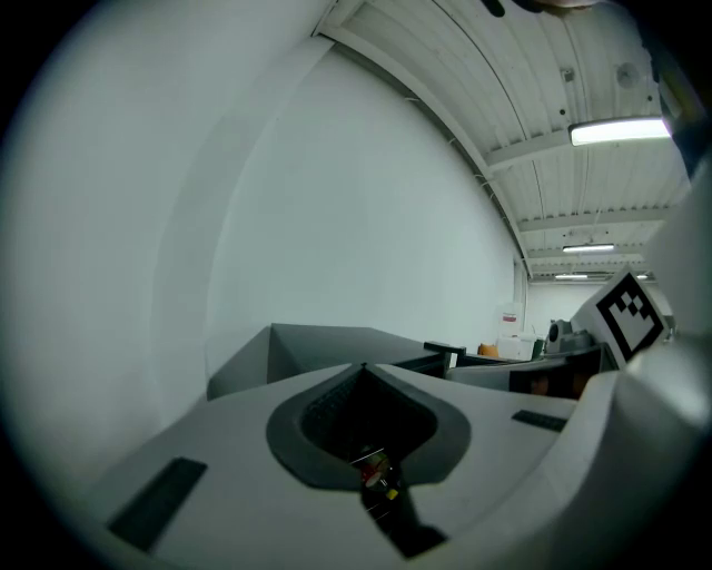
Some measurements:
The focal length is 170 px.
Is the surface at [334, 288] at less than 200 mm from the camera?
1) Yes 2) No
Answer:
2)
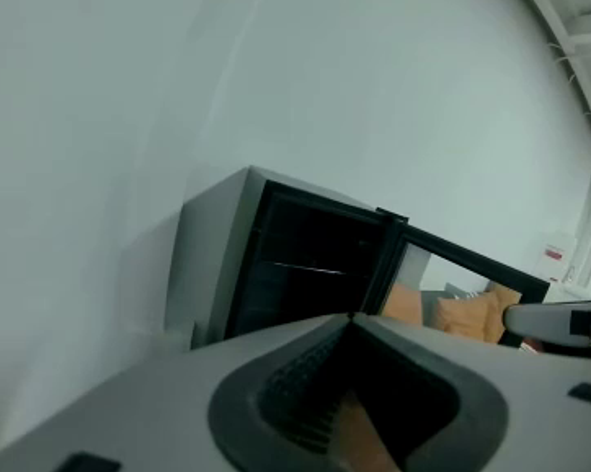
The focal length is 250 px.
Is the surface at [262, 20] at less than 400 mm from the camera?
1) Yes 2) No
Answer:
2)
